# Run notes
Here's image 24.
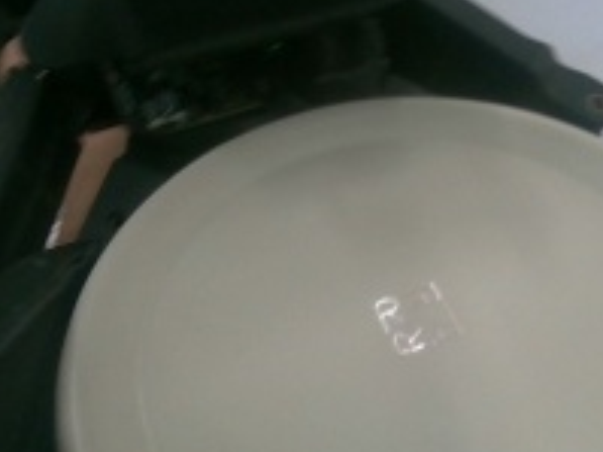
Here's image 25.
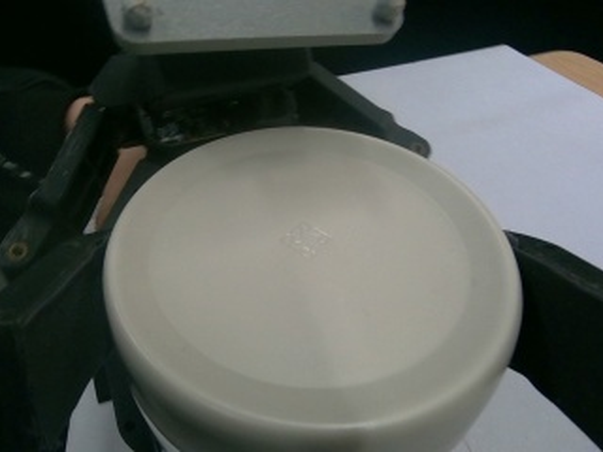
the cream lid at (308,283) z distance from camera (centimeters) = 7.2
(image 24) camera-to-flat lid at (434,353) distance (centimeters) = 7.3
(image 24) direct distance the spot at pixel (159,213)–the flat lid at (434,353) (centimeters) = 3.9
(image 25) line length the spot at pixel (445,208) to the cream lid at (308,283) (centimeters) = 3.5
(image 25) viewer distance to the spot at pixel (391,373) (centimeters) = 6.3
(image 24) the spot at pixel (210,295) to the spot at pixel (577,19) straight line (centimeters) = 38.2
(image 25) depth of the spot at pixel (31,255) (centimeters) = 10.4
